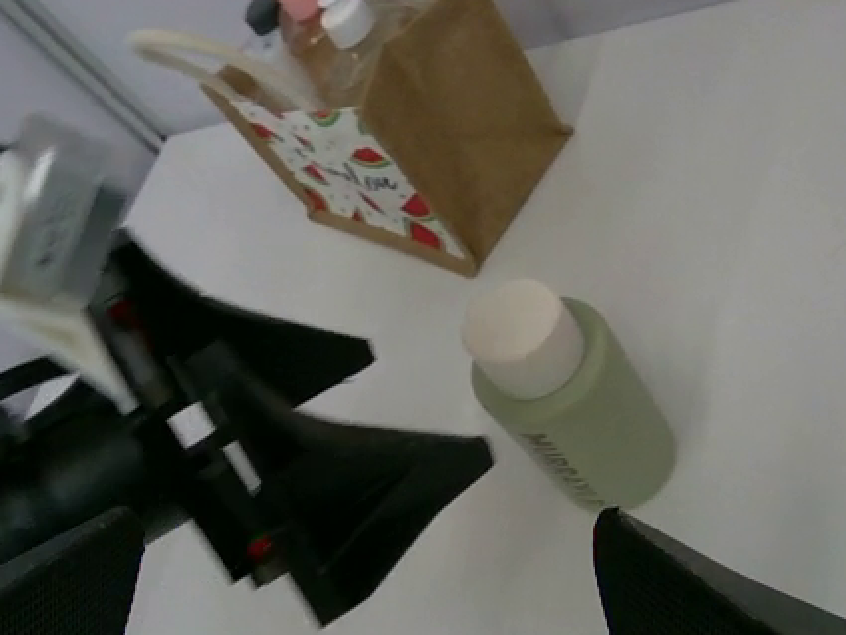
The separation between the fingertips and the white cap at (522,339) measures 20.4 centimetres.
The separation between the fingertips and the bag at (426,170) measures 42.0 centimetres.
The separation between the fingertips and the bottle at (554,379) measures 21.5 centimetres.
